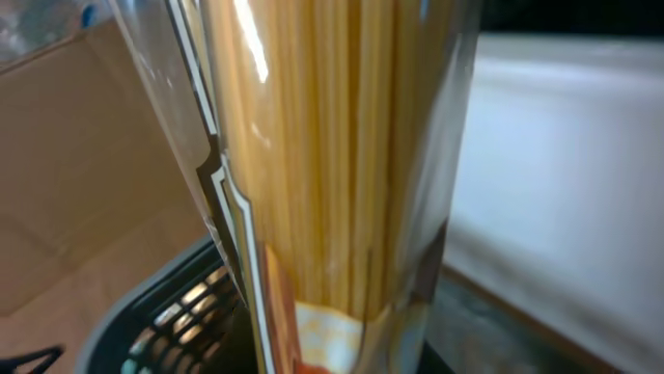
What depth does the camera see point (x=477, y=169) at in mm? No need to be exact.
384
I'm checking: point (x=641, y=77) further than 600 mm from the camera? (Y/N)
N
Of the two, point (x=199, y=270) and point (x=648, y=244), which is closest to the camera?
point (x=648, y=244)
